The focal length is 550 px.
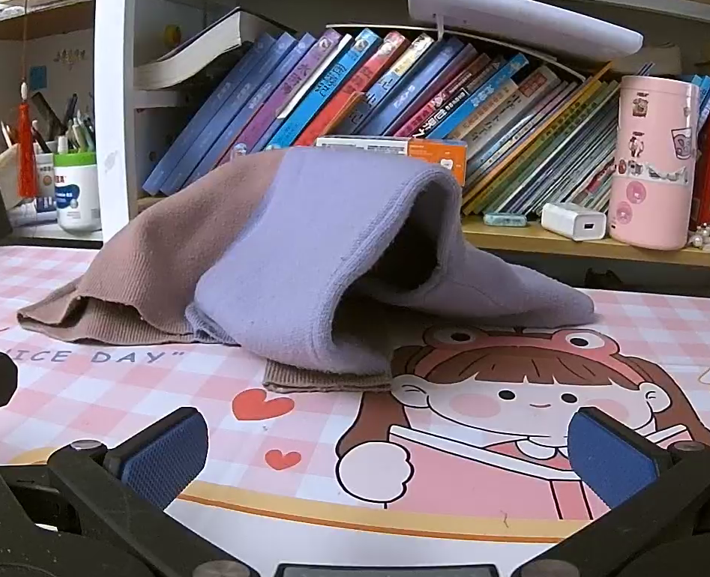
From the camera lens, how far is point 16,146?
701mm

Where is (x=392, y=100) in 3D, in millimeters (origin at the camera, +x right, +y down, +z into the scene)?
(38, -197, 566)

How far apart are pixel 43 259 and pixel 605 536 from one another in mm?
615

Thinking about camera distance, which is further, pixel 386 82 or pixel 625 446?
pixel 386 82

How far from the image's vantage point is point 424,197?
0.926 ft

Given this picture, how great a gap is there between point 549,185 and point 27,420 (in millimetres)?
513

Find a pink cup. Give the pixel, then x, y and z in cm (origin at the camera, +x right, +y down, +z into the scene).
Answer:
[654,162], at (27.6, -11.6, 45.6)

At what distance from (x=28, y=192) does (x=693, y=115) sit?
74.6 cm

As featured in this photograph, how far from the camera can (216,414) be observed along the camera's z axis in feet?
0.940

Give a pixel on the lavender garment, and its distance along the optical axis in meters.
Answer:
(322, 259), 0.281 meters

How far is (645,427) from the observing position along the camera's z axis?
269 millimetres

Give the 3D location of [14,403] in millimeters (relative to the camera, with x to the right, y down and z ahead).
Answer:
(-197, 67, 277)

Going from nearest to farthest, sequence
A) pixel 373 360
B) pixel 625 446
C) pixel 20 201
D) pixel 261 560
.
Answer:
1. pixel 625 446
2. pixel 261 560
3. pixel 373 360
4. pixel 20 201

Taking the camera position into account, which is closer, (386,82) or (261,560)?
(261,560)

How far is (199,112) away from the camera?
0.608 meters

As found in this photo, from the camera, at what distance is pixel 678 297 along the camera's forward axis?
469 mm

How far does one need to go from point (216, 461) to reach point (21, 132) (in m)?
0.553

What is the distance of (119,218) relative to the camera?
0.565m

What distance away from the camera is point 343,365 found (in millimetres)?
281
